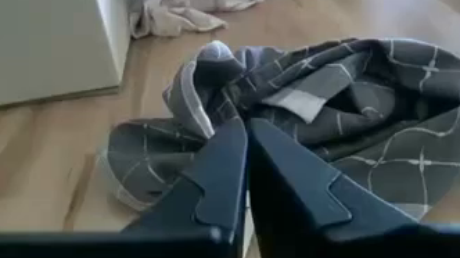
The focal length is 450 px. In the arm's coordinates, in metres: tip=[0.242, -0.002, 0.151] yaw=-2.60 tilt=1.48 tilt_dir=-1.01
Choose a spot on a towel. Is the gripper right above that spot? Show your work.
Towel: pixel (345, 103)
Spot straight below the gripper: below the image
Gap right in the image ~ 0.074 m
Gap up in the image ~ 0.188 m
Image right, in the arm's axes = (cos(yaw), sin(yaw)) = (cos(-2.60), sin(-2.60)) = (-0.857, -0.516)
Image up, in the arm's axes = (-sin(yaw), cos(yaw)) = (0.516, -0.857)
Move = gap right * image right + gap up * image up = 0.074 * (-0.857, -0.516) + 0.188 * (0.516, -0.857) = (0.034, -0.199) m
Goal = tip + move = (0.242, -0.002) + (0.034, -0.199) = (0.276, -0.201) m
Length of the move = sqrt(0.034**2 + (-0.199)**2) = 0.202 m
Lined up (within 0.02 m)? 0.202 >= 0.02, so no
